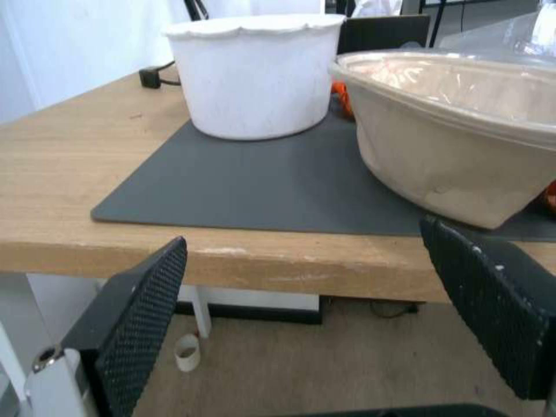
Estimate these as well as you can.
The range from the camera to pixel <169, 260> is 10 centimetres.
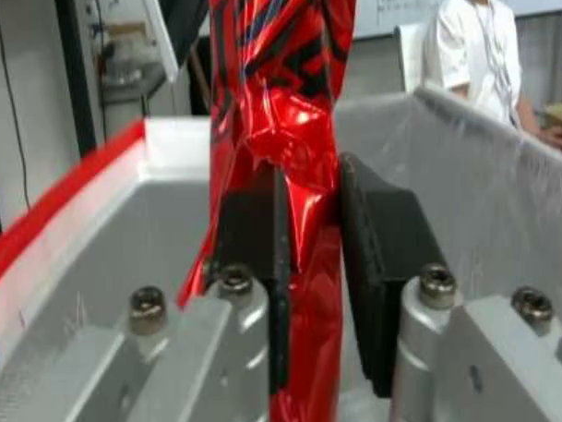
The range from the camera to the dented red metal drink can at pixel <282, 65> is 13 centimetres.
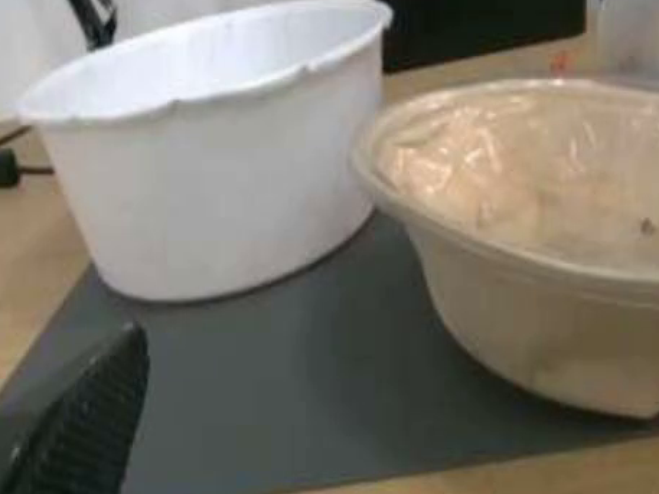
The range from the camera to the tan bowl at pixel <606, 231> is 30 centimetres.
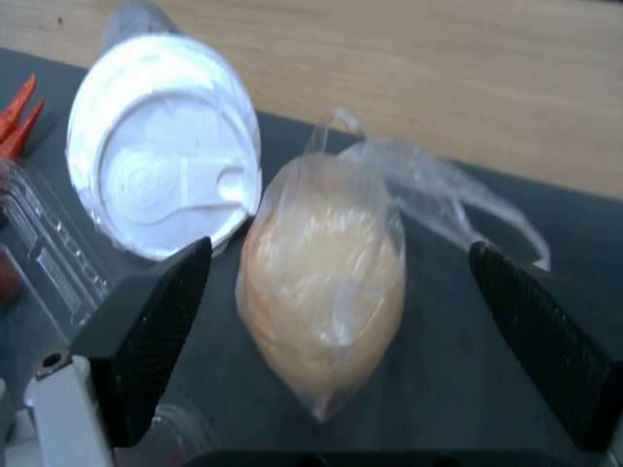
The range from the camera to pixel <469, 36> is 32 centimetres.
